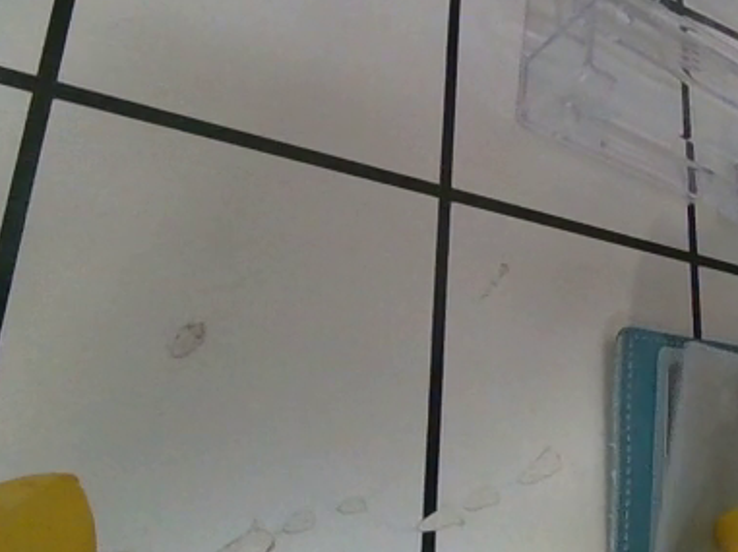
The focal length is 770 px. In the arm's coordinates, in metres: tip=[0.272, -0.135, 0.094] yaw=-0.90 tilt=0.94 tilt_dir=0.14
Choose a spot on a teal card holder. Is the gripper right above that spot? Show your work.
Teal card holder: at (640, 504)
Where the gripper would land: (235, 501)
Error right in the image ≈ 0.116 m
Error up in the image ≈ -0.002 m
Image right, in the arm's axes = (cos(yaw), sin(yaw)) = (cos(-0.90), sin(-0.90)) = (0.622, -0.783)
Image up, in the arm's axes = (-sin(yaw), cos(yaw)) = (0.783, 0.622)
Move = error right × image right + error up × image up = 0.116 × (0.622, -0.783) + (-0.002) × (0.783, 0.622) = (0.071, -0.092) m
Target = tip + move = (0.272, -0.135) + (0.071, -0.092) = (0.343, -0.227) m
Distance to move = √(0.071² + (-0.092)²) = 0.116 m
Lined up (within 0.02 m)? 0.116 ≥ 0.02, so no
